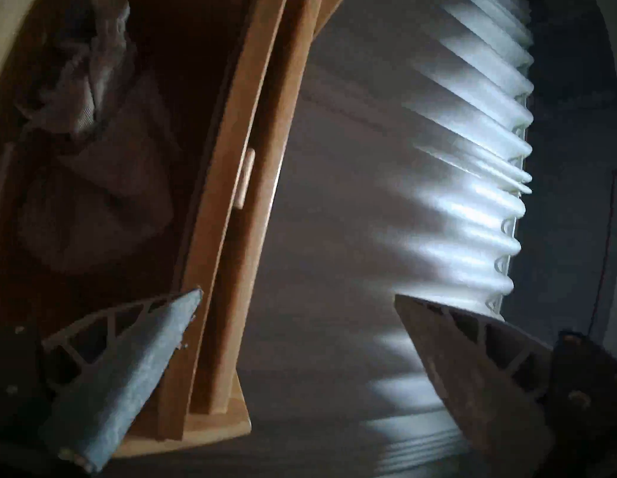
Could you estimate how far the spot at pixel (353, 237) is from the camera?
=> Approx. 120.3 cm
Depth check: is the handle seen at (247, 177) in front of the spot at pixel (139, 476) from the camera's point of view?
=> Yes
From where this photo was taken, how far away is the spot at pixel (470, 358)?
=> Approx. 6.9 cm
